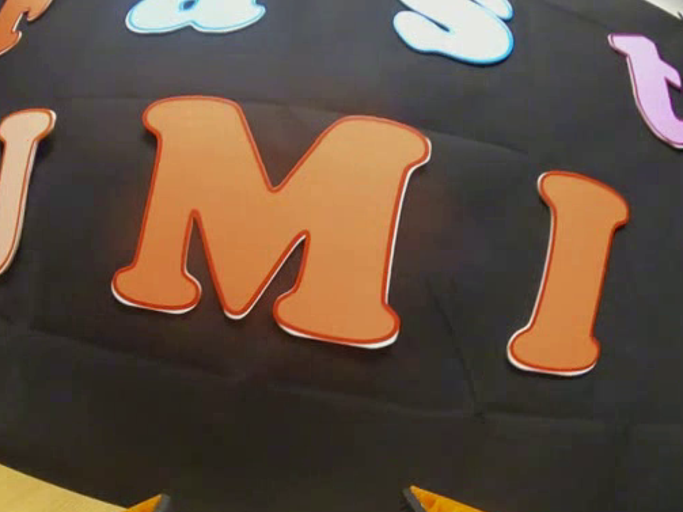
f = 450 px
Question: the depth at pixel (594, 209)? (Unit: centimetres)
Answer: 51.2

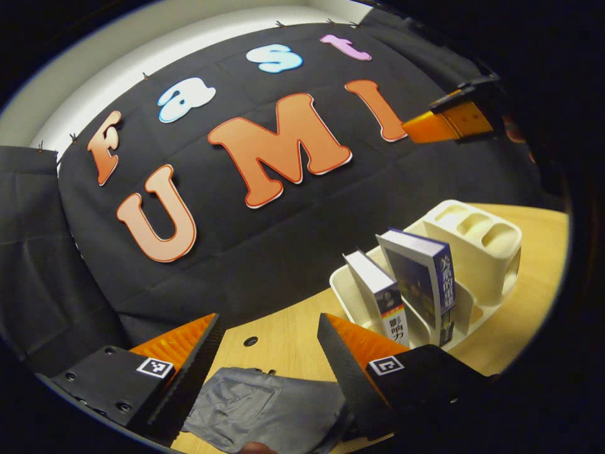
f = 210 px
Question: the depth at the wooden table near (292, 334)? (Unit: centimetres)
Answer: 53.7

